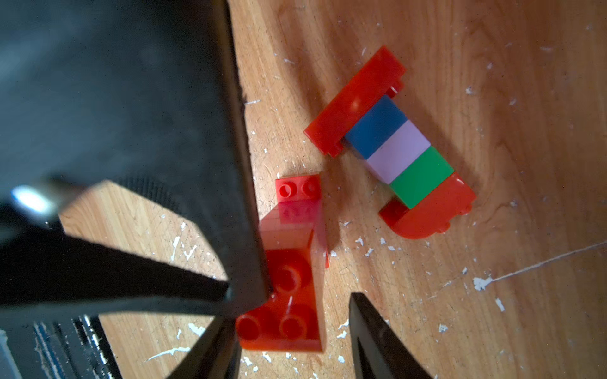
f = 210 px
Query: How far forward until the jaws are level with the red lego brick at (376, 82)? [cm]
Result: 7.1
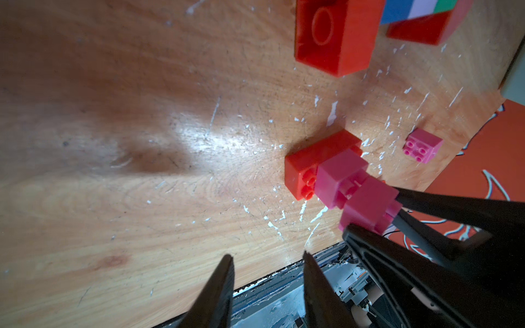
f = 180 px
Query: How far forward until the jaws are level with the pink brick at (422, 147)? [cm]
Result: 15.1
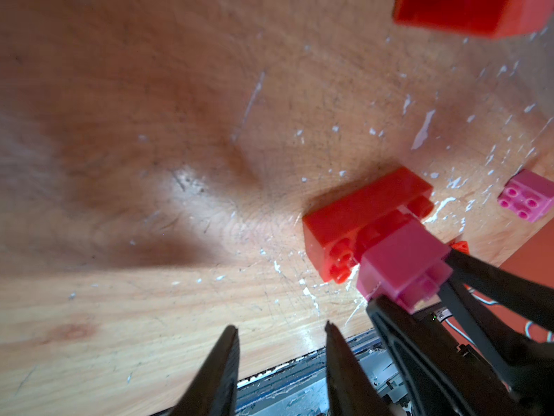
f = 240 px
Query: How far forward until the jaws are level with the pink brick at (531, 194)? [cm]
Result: 12.4
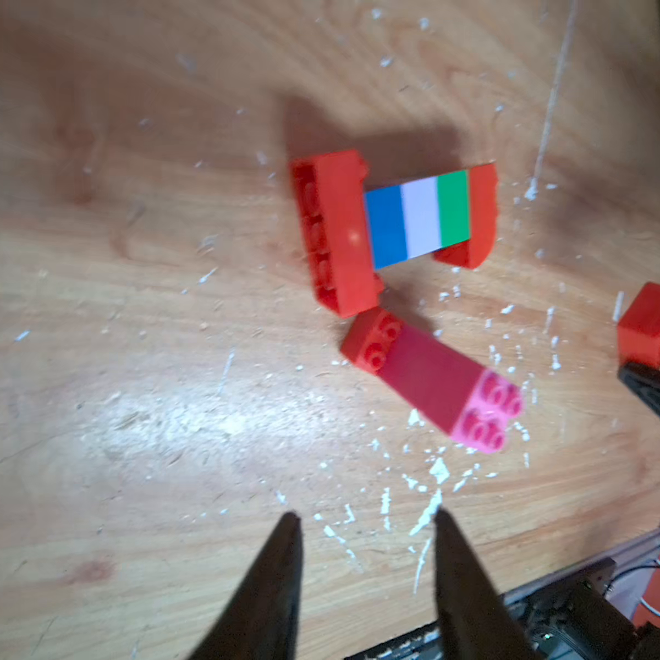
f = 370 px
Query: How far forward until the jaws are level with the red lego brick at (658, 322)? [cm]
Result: 11.3
